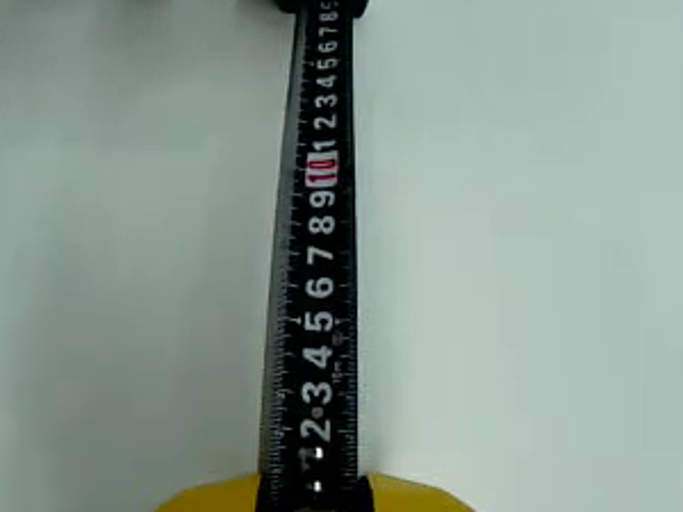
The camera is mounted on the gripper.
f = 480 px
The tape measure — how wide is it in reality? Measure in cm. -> about 2.3 centimeters
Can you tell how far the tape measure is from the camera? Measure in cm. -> about 12.2 centimeters
